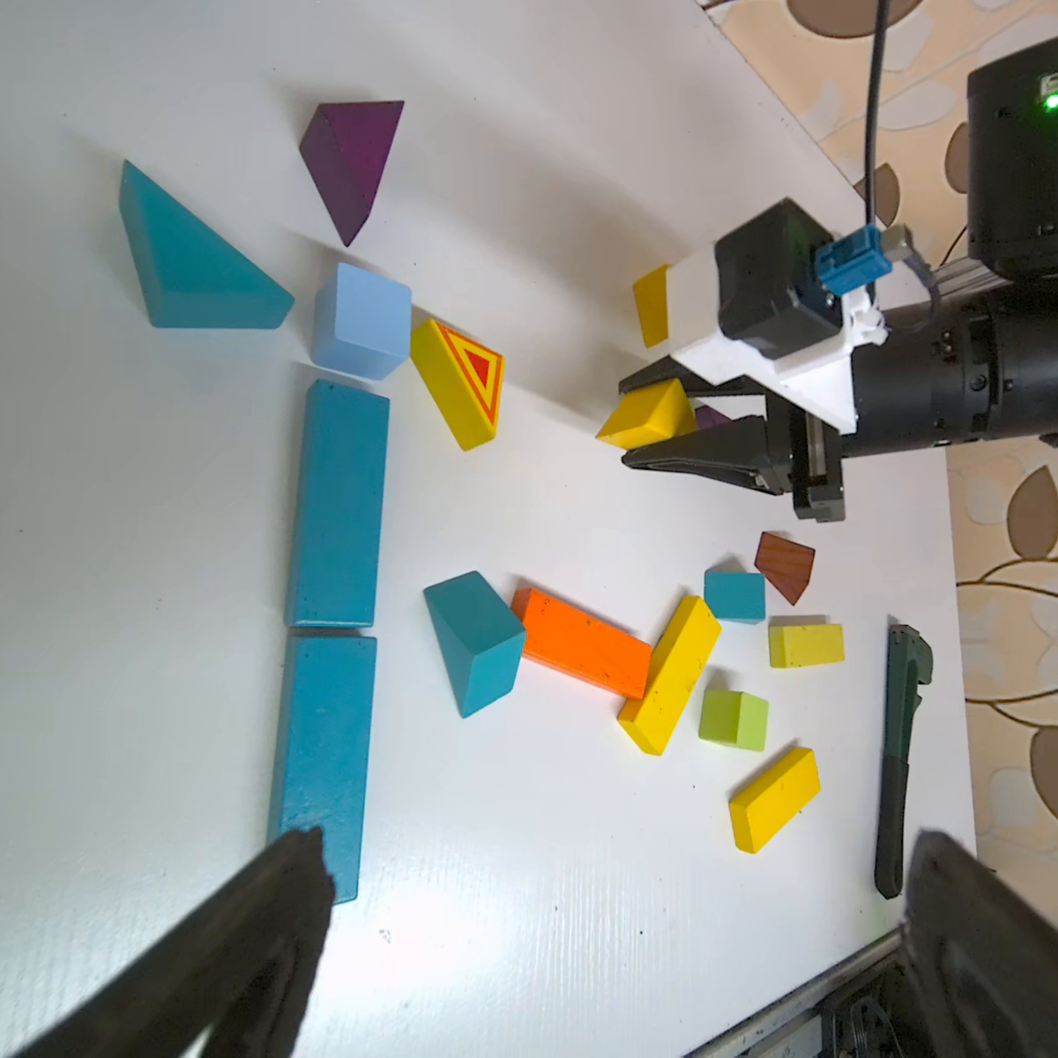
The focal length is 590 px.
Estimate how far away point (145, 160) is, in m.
0.21
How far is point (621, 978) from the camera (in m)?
0.31
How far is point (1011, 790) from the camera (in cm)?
70.9
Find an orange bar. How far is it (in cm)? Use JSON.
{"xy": [575, 644], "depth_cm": 29.9}
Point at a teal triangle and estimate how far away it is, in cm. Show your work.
Location: (204, 284)
Edge pixels: (148, 310), (213, 231)
Apparent size = √((213 - 148)² + (310 - 231)²) = 102 px
Actual size ≈ 3.3 cm
Distance = focal length · actual size / apparent size = 590 · 3.3 / 102 = 19.1 cm
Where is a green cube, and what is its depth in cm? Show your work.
Location: (733, 714)
Edge pixels: (702, 714), (766, 724)
Apparent size = √((766 - 702)² + (724 - 714)²) = 65 px
Actual size ≈ 4.0 cm
Distance = focal length · actual size / apparent size = 590 · 4.0 / 65 = 36.3 cm
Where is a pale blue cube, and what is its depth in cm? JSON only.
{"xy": [363, 306], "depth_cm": 23.0}
